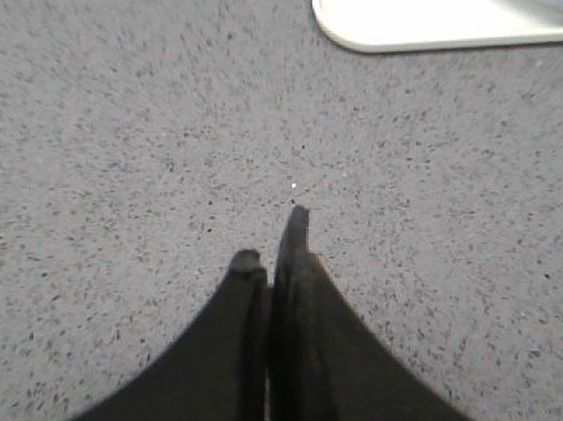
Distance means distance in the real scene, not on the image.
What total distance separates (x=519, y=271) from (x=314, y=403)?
0.246m

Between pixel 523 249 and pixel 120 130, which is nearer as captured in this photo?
pixel 523 249

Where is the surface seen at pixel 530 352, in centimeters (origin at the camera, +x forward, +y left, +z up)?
(28.3, -10.8, -6.1)

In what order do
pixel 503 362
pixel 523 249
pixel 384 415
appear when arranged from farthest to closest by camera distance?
pixel 523 249
pixel 503 362
pixel 384 415

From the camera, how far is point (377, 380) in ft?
0.256

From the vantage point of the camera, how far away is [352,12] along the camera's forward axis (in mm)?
368

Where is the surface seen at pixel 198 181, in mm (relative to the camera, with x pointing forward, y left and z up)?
(320, 42, 15)

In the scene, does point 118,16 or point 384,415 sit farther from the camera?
point 118,16

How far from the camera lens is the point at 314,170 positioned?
32.2 centimetres

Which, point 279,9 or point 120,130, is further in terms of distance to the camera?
point 279,9

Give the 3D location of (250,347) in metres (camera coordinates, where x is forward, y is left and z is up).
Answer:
(0.090, 0.004, -0.019)

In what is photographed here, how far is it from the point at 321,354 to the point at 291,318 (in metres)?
0.020

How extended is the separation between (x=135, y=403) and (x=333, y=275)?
231 mm

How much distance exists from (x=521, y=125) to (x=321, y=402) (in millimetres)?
295

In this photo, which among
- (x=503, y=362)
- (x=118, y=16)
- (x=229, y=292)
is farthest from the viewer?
(x=118, y=16)

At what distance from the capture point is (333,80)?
1.141 ft

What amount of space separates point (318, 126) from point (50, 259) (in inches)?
5.85

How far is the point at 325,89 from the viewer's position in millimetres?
345

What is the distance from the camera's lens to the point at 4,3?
1.231 ft

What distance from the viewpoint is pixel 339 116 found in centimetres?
33.7

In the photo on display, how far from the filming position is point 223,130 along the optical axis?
1.096 feet

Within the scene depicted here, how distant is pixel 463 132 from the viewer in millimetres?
333

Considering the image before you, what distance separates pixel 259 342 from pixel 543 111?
289 mm
